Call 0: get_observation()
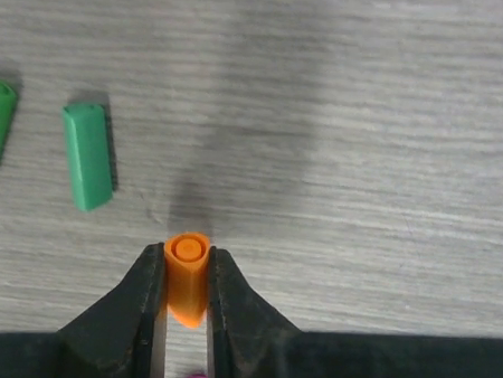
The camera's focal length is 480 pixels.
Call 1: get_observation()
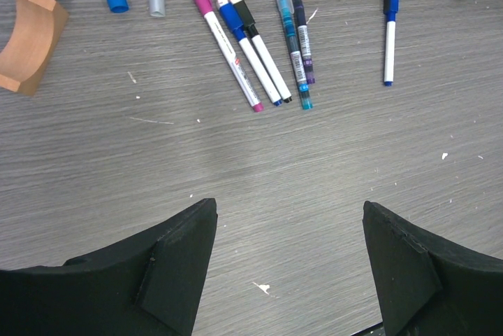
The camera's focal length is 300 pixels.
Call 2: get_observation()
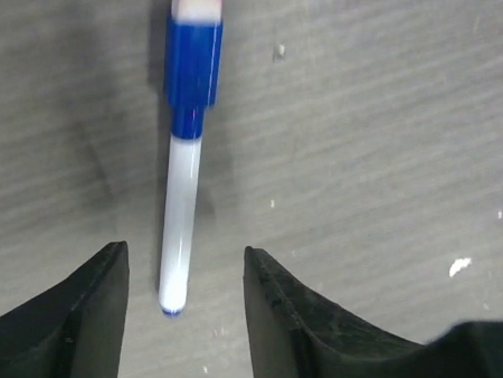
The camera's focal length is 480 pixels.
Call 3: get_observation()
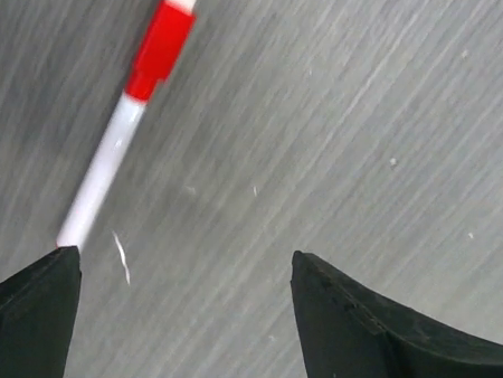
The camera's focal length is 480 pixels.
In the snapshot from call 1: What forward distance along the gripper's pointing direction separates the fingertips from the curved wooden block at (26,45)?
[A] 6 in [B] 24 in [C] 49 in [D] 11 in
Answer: A
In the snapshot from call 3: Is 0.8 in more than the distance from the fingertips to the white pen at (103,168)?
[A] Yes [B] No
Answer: B
